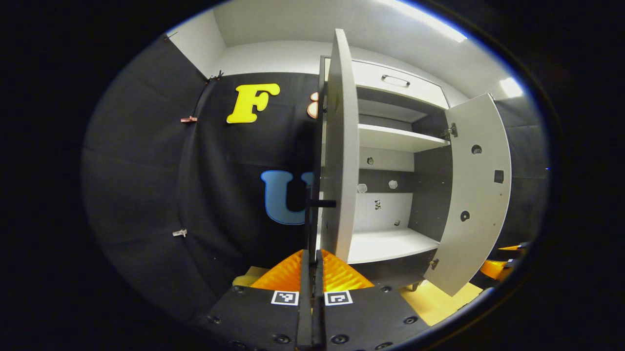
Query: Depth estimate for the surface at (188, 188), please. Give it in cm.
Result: 67.3 centimeters.
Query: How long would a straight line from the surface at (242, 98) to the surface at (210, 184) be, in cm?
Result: 58.1 centimeters.
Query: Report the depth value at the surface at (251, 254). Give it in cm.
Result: 77.3 centimeters.
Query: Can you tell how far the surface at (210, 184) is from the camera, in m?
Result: 0.716 meters.
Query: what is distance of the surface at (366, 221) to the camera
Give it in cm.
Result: 69.6 centimeters.
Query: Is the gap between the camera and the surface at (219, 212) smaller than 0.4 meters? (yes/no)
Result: No.
